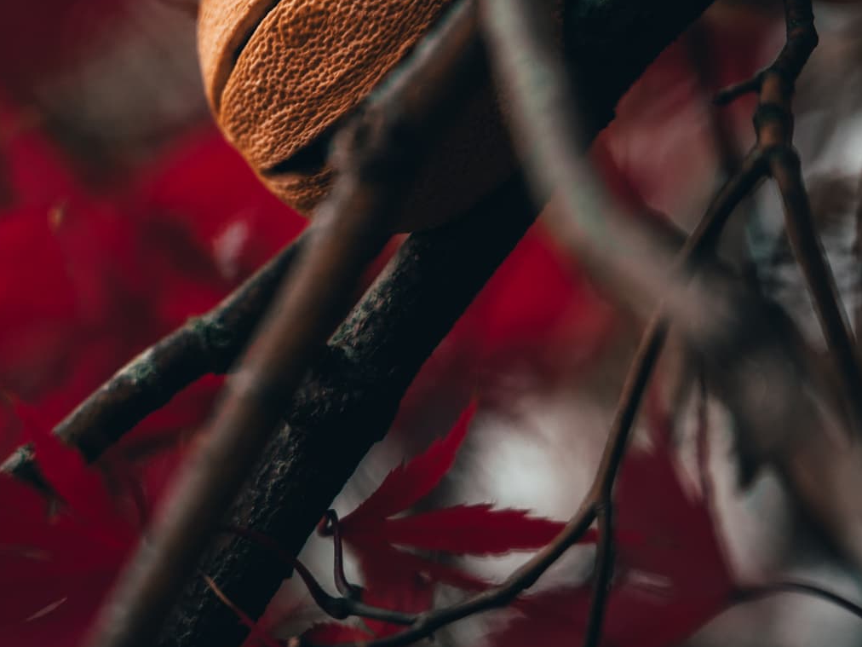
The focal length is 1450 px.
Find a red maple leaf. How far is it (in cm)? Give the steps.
Position in the image: (431, 529)
Edge pixels: (356, 553), (559, 522)
Size in the image = sqrt((559 - 356)**2 + (553 - 522)**2) = 205 px
Real size ~ 2.4 cm
Distance from the camera = focal length * real size / size in the image = 1450 * 2.4 / 205 = 17.0 cm
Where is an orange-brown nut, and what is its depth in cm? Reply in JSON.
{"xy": [344, 7], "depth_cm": 15.9}
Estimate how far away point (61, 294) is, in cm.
24.6
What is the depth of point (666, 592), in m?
0.22
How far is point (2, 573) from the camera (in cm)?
16.2
